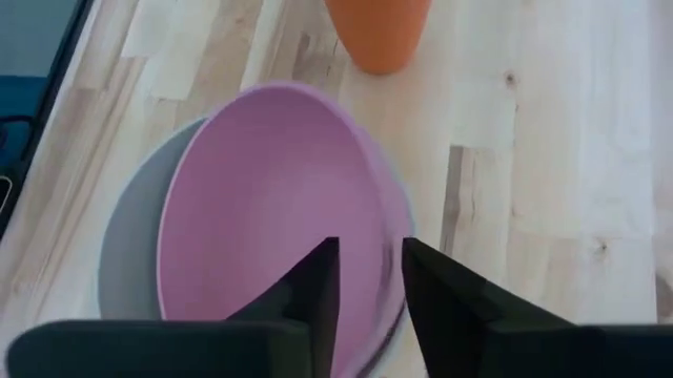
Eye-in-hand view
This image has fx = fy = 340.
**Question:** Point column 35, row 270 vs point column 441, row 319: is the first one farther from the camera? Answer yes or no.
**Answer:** Yes.

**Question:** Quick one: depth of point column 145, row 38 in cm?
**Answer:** 32.4

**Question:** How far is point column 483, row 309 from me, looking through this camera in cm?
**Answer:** 6.2

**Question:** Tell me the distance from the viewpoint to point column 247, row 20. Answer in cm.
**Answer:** 31.0

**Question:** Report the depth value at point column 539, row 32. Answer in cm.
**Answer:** 26.3

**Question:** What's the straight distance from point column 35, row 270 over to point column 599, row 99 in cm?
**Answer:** 46.2

